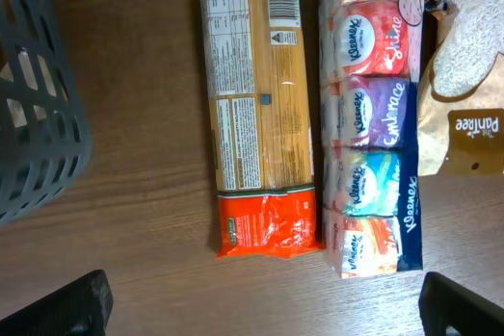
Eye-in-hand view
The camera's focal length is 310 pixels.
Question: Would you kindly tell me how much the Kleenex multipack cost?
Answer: Sorry, the photo can't show its price.

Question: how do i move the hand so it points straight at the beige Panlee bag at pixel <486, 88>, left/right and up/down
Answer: right 0.21 m and up 0.02 m

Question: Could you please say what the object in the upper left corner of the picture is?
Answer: A grey plastic basket with slots.

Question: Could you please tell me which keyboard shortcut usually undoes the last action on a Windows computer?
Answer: Ctrl+Z.

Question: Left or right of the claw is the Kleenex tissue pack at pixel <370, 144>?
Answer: right

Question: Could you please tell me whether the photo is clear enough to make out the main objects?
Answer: Yes, the main objects are easy to make out, although the image is a little soft.

